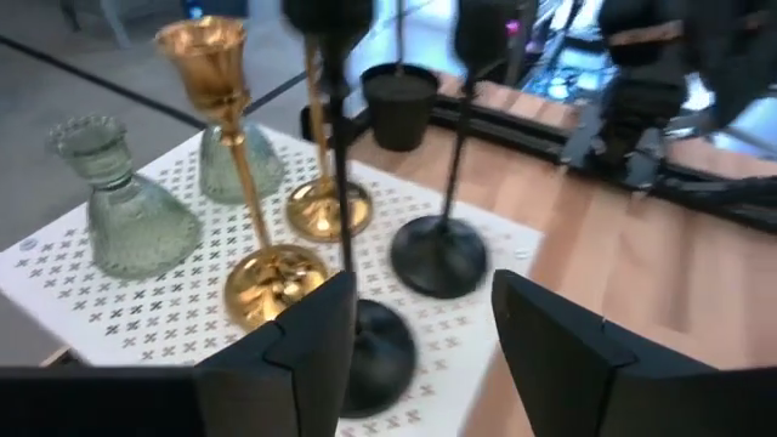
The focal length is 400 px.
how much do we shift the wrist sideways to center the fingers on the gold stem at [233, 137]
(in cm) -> For the gold stem at [233, 137]: 8.0 cm to the left.
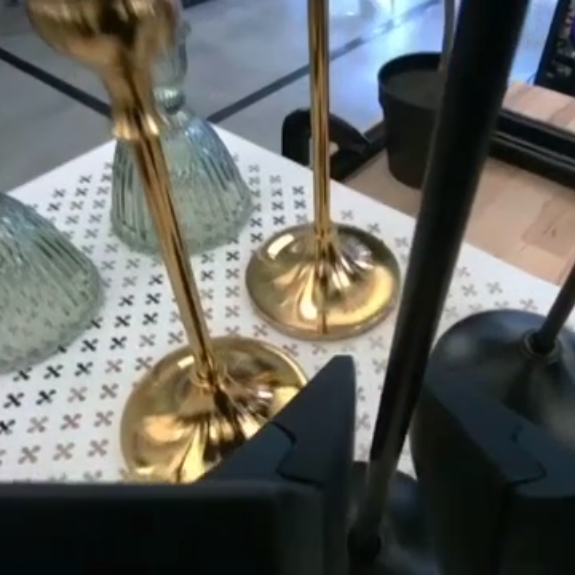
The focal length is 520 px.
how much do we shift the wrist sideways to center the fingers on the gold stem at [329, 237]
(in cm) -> For the gold stem at [329, 237]: 1.3 cm to the left.
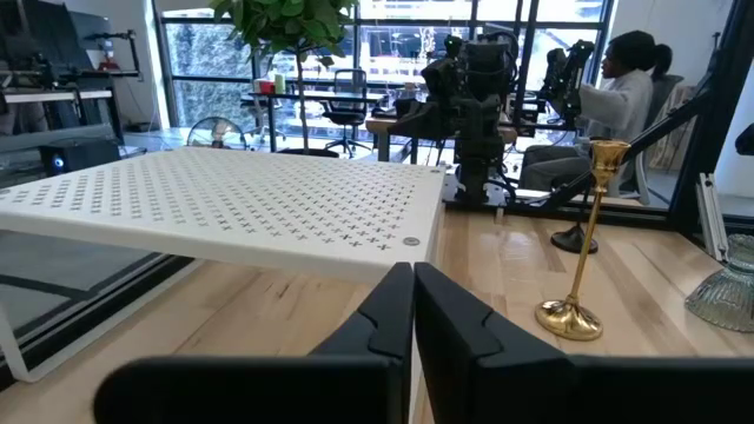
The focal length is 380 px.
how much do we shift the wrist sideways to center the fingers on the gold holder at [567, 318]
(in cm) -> For the gold holder at [567, 318]: 18.8 cm to the right.
